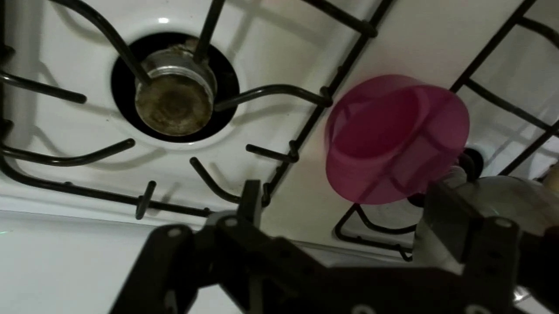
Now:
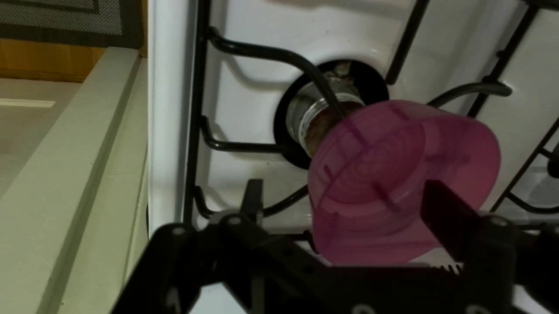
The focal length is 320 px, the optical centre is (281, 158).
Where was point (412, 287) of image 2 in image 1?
on the gripper
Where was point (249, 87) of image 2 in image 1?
[79, 34]
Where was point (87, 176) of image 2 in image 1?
out of view
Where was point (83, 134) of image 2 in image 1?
out of view
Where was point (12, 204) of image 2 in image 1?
out of view
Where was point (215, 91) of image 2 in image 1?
[39, 28]
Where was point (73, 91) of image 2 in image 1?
hidden
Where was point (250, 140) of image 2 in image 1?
[84, 90]
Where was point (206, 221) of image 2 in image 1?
[28, 161]
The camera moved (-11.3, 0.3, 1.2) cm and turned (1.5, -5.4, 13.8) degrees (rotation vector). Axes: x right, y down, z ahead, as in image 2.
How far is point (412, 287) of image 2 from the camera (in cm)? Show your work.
Same point in image 1: it moves with the camera, so can't triangulate
Depth by eye ~ 8.8 cm
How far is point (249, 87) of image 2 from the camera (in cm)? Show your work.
Same point in image 1: (79, 34)
Lens distortion: small
Corrected for the turn = (79, 34) rotated by (-1.5, 5.4, -13.8) degrees = (99, 95)
Parallax in x = 99 - 249 = -150 px
Pixels from centre = 99 - 281 = -182 px
Depth = (focal length * move right - pixels from centre * move ahead) / parallax = (320 * (-11.3) - (-182) * 1.2) / (-150) = (-3616 - (-218.4)) / (-150) = -3397.6 / (-150) = 22.7 cm
